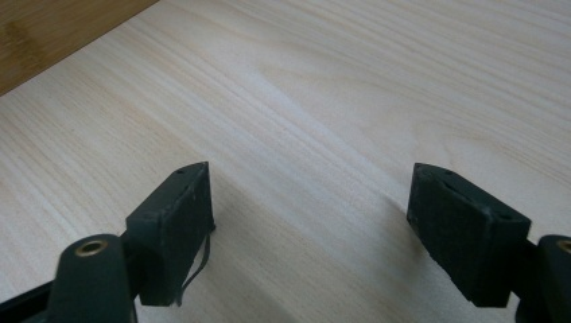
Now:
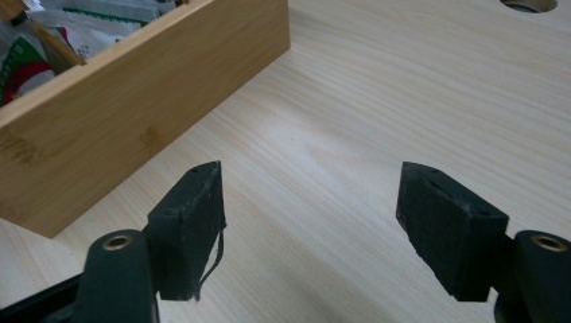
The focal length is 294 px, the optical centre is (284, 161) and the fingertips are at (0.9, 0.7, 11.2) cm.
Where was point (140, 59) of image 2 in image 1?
out of view
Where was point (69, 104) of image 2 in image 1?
out of view
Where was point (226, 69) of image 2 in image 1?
out of view
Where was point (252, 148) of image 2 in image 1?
[180, 65]
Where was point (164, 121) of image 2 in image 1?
[40, 19]
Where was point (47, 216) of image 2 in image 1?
out of view
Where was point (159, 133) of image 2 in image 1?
[35, 38]
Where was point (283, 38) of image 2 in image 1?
out of view
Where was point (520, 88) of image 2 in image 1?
out of view
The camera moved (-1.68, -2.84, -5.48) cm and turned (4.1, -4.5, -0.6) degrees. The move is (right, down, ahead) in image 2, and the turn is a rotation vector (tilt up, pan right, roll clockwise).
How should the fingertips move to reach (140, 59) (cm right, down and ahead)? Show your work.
Same point in image 1: out of view, so can't triangulate
Depth by eye ~ 16.2 cm
Right of the camera = (x - centre x) * depth / focal length = (140 - 284) * 16.2 / 294 = -7.9 cm
Down from the camera = (y - centre y) * depth / focal length = (59 - 161) * 16.2 / 294 = -5.6 cm
From the fingertips = (right, down, depth) - fingertips = (-7.9, -5.6, 16.2) - (0.9, 0.7, 11.2) = (-8.8, -6.3, 5.0) cm
Would closing now pinch that exact spot? no
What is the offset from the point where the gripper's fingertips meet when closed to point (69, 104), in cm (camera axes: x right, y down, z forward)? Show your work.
Same point in image 1: out of view, so can't triangulate
Depth by eye ~ 14.5 cm
Right of the camera ~ -10.8 cm
Down from the camera ~ -2.8 cm
From the fingertips = (right, down, depth) - fingertips = (-10.8, -2.8, 14.5) - (0.9, 0.7, 11.2) = (-11.7, -3.5, 3.3) cm
Would closing now pinch that exact spot? no
